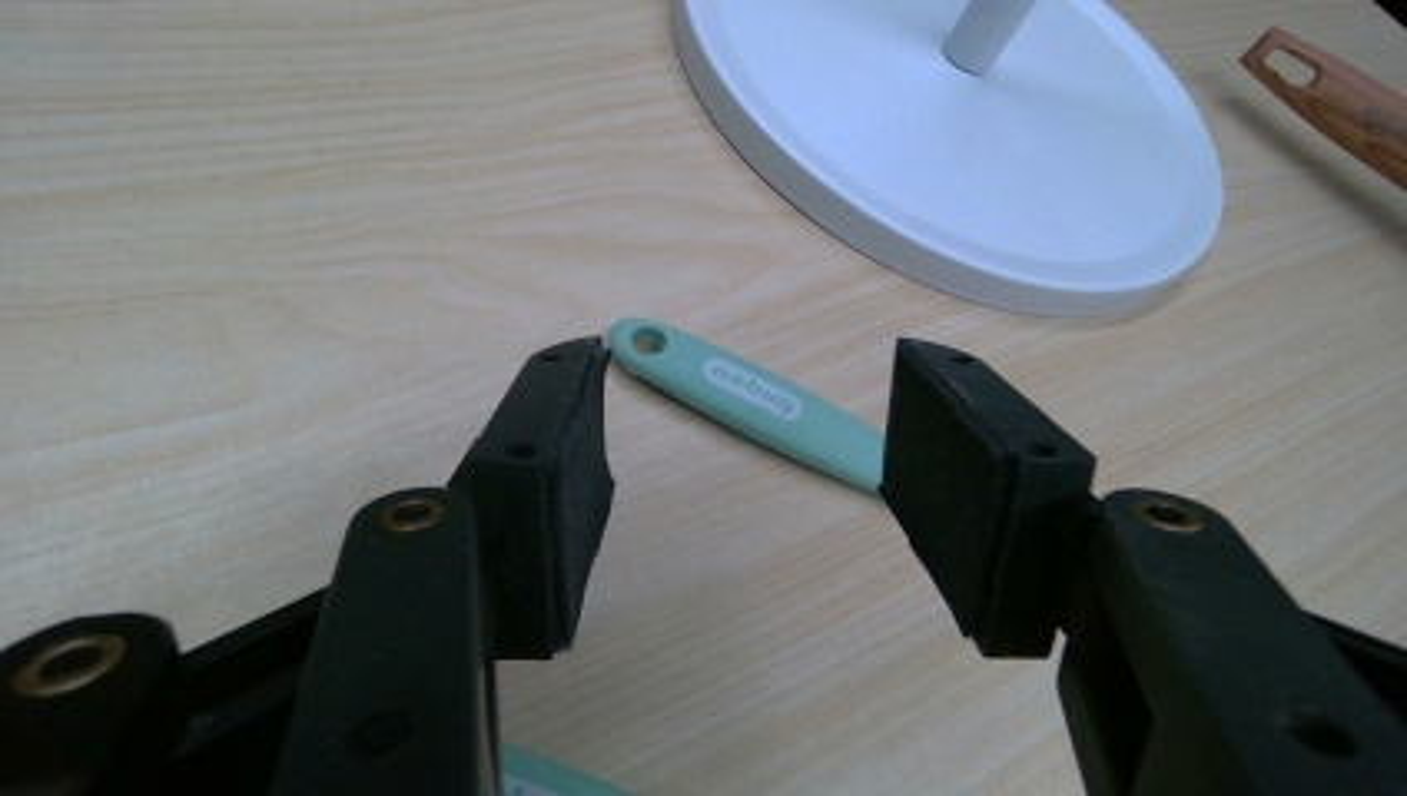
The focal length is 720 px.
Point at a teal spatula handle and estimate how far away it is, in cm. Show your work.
Pixel: (731, 389)
Edges: (735, 428), (765, 373)
Span in the image = sqrt((765 - 735)^2 + (428 - 373)^2) = 63 px
True span ≈ 1.4 cm
Distance = focal length * true span / span in the image = 720 * 1.4 / 63 = 16.0 cm
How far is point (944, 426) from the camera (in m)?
0.09
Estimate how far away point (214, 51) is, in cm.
17.8
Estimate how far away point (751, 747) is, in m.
0.13
